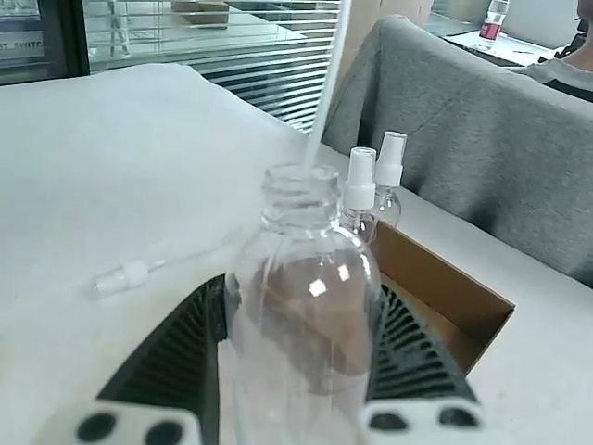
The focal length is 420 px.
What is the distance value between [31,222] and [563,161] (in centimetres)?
54.9

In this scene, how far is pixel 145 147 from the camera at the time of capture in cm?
52.1

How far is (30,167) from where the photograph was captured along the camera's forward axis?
44.4cm

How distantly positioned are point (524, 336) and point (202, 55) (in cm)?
94.3

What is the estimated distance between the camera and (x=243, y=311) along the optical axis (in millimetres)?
118

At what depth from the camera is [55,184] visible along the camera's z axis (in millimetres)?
431

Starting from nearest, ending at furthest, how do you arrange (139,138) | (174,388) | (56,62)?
(174,388)
(139,138)
(56,62)

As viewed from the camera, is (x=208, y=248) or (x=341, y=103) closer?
(x=208, y=248)

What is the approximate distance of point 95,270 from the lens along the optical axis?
0.35 m

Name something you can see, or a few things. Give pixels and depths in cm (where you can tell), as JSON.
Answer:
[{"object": "tube", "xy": [326, 83]}, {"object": "box", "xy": [445, 288], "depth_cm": 40.1}, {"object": "bottle", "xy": [301, 279], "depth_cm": 11.2}]

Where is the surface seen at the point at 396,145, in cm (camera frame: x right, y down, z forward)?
(7.6, -6.4, 34.7)

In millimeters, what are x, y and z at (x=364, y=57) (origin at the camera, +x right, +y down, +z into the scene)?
(86, -235, 597)

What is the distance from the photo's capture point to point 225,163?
1.754 ft

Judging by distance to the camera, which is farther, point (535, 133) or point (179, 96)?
point (179, 96)

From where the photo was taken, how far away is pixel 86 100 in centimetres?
58.0

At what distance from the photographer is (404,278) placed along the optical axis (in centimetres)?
42.8

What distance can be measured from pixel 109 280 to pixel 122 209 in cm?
10.2

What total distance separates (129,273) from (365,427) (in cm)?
32.4
